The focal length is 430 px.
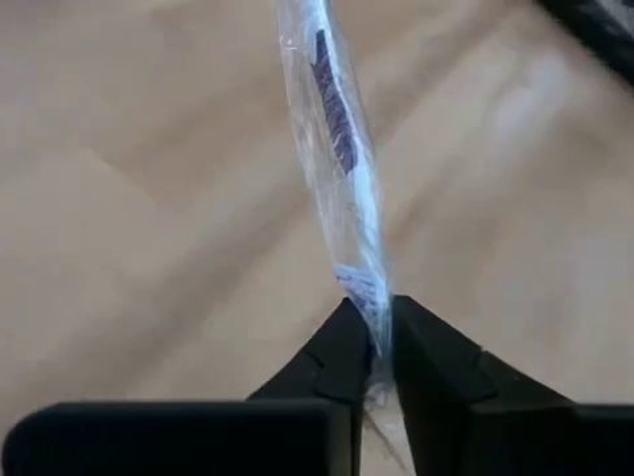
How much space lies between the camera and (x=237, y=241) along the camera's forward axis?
196 millimetres

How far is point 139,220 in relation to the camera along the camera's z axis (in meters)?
0.184

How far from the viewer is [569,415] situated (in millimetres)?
36

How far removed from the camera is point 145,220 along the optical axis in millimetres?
185

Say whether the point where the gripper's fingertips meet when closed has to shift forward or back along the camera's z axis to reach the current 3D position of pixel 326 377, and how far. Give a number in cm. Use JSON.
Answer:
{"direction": "back", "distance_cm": 4.4}

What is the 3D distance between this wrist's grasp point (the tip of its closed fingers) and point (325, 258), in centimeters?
10.1

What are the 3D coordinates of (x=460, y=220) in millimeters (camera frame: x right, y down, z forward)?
(87, -11, 254)

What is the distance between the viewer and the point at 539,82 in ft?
1.207

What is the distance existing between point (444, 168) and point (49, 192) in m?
0.214

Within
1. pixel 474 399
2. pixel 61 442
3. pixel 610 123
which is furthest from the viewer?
pixel 610 123

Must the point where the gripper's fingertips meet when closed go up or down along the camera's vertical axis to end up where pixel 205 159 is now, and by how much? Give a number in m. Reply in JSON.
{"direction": "up", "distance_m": 0.057}

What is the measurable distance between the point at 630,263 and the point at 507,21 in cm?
25.0

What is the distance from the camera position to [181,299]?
17.5cm

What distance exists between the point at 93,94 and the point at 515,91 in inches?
12.21

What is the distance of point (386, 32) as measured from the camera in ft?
1.034

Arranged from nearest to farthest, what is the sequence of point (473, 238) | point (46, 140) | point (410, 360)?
point (410, 360) < point (46, 140) < point (473, 238)

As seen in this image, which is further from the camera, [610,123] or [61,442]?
[610,123]

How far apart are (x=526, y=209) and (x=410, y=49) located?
14.5cm

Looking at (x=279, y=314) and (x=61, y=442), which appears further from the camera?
(x=279, y=314)

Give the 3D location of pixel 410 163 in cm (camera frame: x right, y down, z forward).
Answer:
(5.7, -4.6, 26.1)

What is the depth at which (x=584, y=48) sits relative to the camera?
1.434ft

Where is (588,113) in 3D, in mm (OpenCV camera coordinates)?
(247, -114, 376)

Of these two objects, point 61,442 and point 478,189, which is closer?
point 61,442

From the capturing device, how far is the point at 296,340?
0.185 metres

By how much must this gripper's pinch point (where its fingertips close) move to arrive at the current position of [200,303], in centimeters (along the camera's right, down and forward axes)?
(-6.3, 0.8, 6.9)

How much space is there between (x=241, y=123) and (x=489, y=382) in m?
0.195

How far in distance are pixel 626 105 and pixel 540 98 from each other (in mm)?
134
